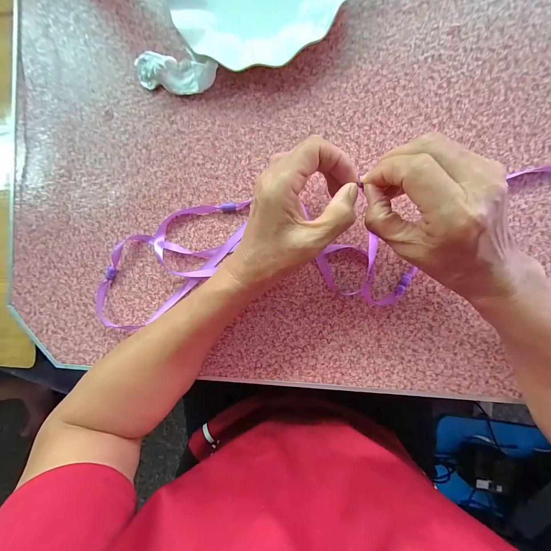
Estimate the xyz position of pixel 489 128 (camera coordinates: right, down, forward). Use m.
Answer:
(0.210, -0.145, 0.264)

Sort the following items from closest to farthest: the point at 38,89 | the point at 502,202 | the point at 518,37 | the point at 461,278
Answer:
1. the point at 502,202
2. the point at 461,278
3. the point at 518,37
4. the point at 38,89

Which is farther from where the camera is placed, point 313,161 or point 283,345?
point 283,345

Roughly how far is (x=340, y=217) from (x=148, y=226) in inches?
8.76

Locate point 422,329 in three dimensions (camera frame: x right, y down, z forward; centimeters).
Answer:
(14.8, 5.4, 27.1)

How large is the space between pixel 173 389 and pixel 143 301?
0.348 feet

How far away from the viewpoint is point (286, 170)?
188mm

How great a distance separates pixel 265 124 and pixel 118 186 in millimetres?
180

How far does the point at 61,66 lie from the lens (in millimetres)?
311

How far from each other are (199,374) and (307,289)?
0.150 meters

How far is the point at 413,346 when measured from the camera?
27.2 cm

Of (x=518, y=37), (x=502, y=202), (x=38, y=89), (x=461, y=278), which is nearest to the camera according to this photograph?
(x=502, y=202)

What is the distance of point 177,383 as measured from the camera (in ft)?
0.845

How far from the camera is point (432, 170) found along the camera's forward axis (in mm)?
162

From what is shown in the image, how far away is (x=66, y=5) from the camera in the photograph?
30.9cm

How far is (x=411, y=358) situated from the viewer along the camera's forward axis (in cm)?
27.2

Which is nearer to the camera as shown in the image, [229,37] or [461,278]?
[461,278]

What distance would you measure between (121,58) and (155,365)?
34.1cm

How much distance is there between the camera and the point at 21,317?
319 millimetres

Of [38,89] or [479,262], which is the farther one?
[38,89]

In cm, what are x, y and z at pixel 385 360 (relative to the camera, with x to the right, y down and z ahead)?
(11.3, 8.7, 27.5)

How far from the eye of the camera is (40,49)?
1.023 feet

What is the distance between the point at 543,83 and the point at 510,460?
0.665 meters
